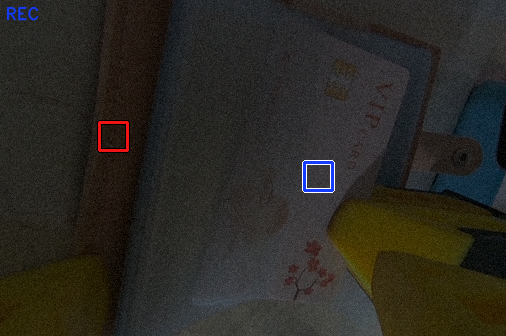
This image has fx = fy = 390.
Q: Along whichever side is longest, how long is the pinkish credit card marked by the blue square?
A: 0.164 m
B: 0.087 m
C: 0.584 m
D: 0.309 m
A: B
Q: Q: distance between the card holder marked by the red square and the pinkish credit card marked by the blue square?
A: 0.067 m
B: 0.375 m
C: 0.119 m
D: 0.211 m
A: A
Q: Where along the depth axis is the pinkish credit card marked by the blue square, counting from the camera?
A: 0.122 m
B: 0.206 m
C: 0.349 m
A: A
